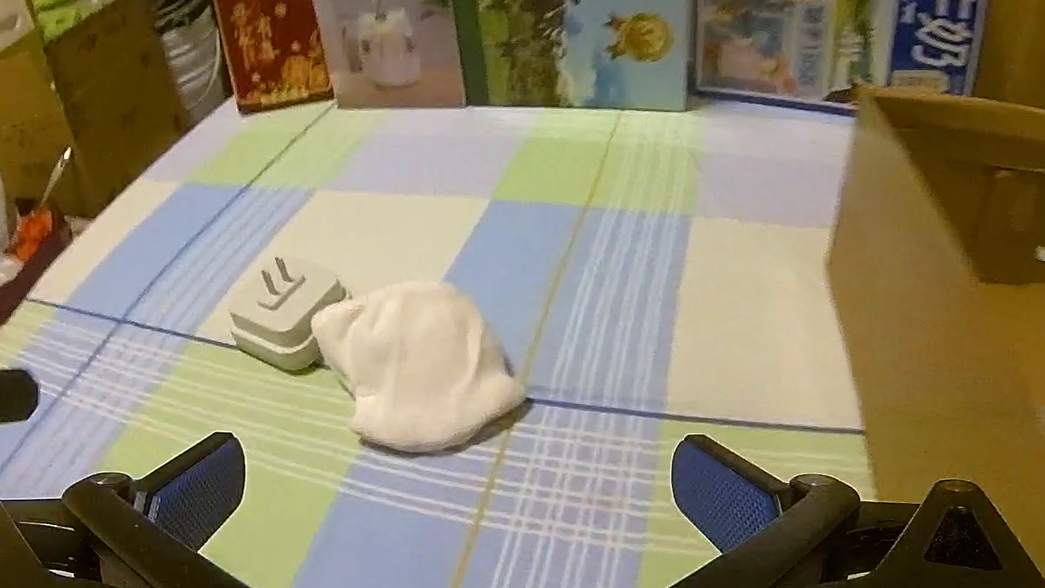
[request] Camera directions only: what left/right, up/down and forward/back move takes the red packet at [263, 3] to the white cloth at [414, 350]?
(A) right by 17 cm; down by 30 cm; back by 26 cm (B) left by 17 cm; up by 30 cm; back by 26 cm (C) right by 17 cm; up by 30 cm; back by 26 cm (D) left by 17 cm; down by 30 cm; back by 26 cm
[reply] (A)
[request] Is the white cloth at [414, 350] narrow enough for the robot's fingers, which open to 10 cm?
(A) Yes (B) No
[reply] (A)
